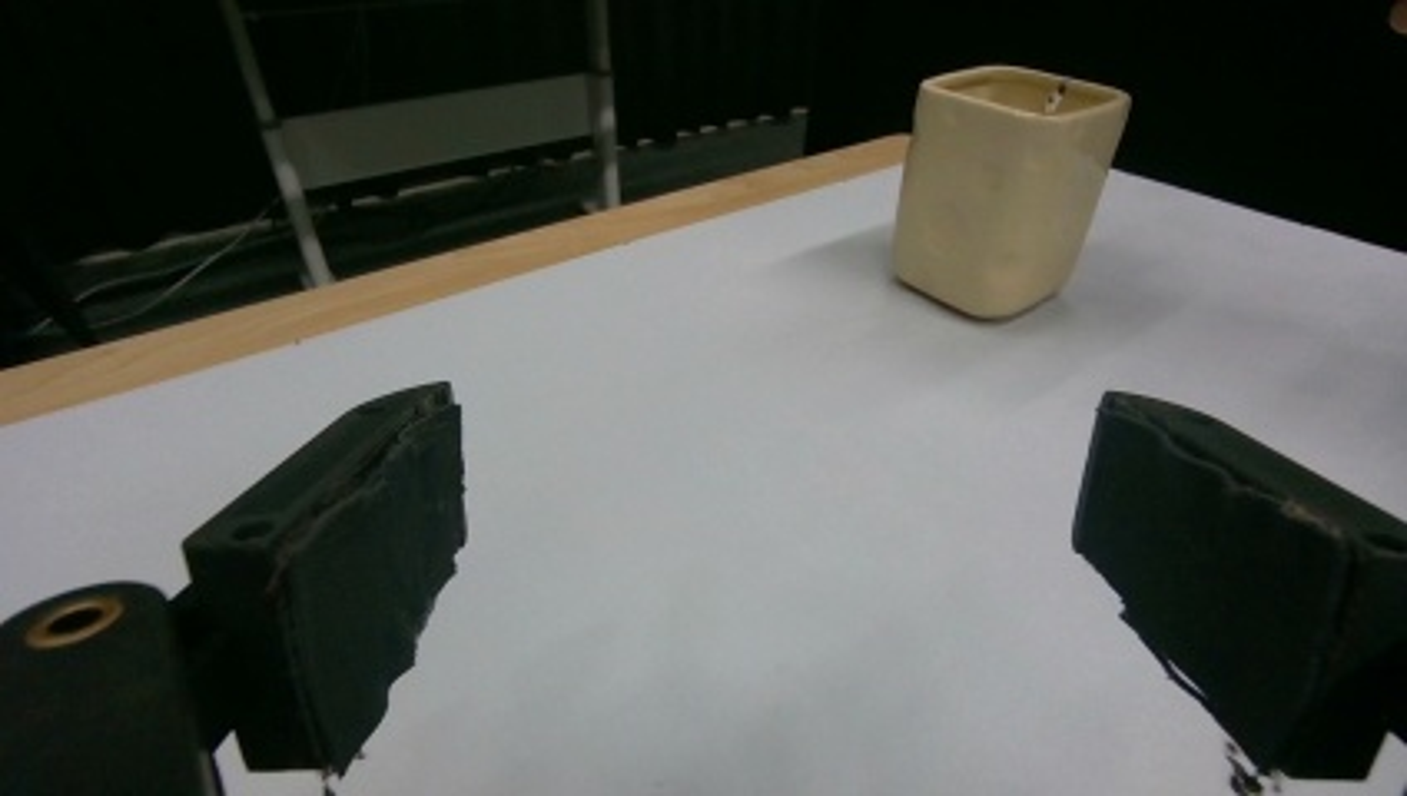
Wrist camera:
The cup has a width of 9.8cm.
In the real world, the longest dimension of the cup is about 13.9cm.
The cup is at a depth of 34.4cm.
